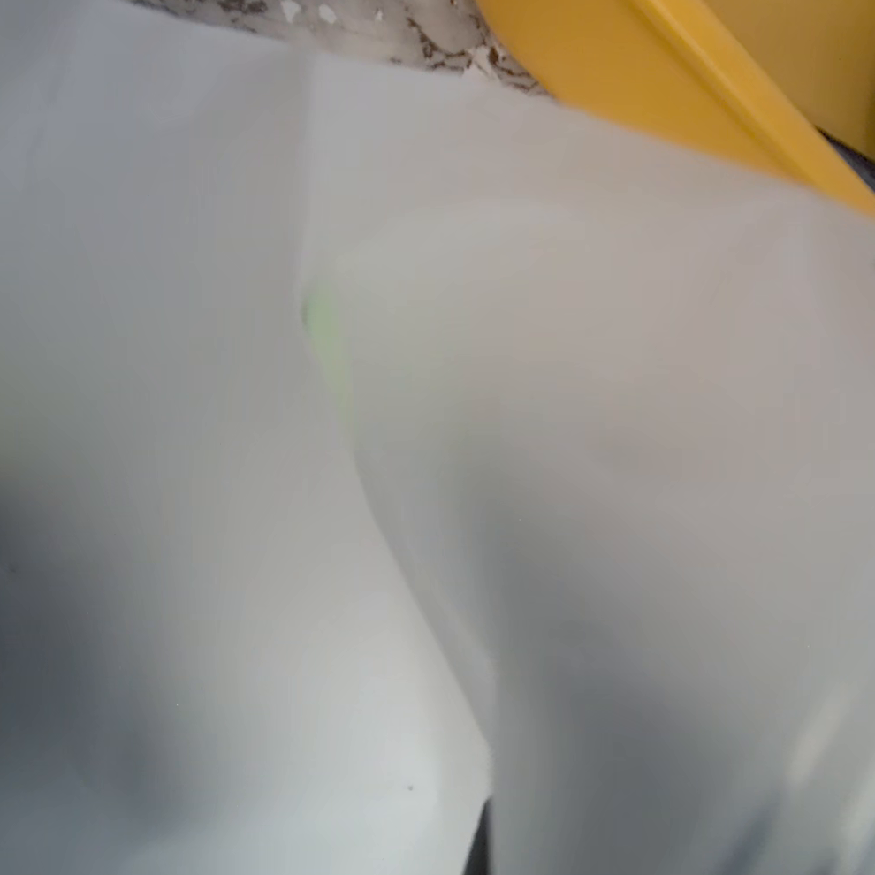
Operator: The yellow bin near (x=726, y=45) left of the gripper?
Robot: No.
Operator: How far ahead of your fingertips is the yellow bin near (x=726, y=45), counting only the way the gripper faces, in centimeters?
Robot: ~8.6 cm.
